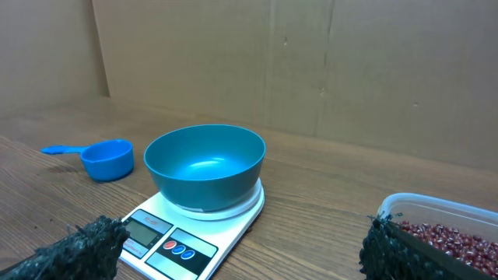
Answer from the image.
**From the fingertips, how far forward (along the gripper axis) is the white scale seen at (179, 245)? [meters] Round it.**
About 0.15 meters.

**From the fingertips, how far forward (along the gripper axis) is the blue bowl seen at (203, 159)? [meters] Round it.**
About 0.31 meters.

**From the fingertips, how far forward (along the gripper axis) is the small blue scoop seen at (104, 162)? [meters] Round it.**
About 0.30 meters.

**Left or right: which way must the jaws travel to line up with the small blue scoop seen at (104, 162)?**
Left.

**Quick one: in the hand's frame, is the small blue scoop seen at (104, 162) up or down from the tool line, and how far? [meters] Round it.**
Down 0.15 meters.

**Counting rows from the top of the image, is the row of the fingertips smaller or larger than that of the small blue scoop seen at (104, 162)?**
Larger.

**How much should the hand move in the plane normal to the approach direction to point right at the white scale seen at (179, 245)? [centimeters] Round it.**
Left 8 centimeters / down 17 centimeters.

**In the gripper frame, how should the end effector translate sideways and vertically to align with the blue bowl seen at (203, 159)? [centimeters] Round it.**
Left 8 centimeters / down 14 centimeters.

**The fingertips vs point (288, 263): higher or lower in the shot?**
Higher.

